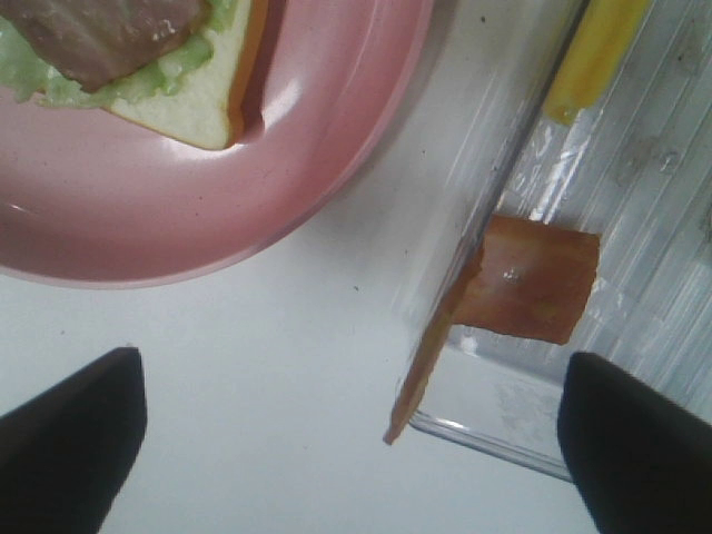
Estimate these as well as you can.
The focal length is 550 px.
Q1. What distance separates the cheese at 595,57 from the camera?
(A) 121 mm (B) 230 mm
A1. A

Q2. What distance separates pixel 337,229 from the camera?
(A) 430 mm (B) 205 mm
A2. B

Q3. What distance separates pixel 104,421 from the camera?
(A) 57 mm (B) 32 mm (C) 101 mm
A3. C

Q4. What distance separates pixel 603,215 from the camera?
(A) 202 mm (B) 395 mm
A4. A

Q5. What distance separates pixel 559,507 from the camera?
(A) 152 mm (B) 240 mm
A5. B

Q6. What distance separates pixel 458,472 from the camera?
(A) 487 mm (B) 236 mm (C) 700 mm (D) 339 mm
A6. B

